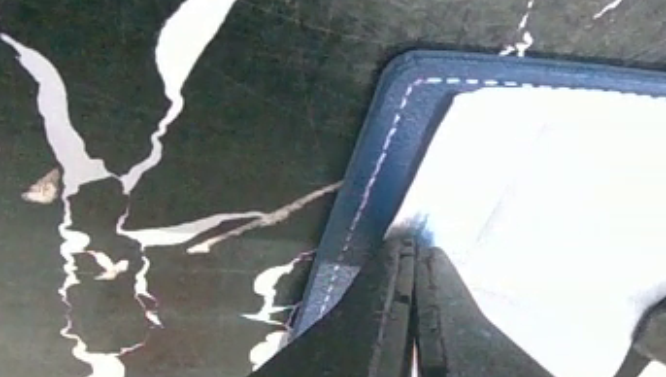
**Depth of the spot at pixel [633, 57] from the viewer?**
Roughly 125mm from the viewpoint.

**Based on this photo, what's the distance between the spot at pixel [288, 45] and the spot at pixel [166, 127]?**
Just about 22mm.

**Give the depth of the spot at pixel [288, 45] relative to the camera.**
Somewhere near 112mm.

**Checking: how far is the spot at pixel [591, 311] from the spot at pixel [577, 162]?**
Approximately 46mm.

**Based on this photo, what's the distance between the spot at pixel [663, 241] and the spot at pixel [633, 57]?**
Roughly 46mm in a straight line.

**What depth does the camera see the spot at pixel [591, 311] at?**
About 168mm.

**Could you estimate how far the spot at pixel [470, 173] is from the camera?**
Roughly 135mm.

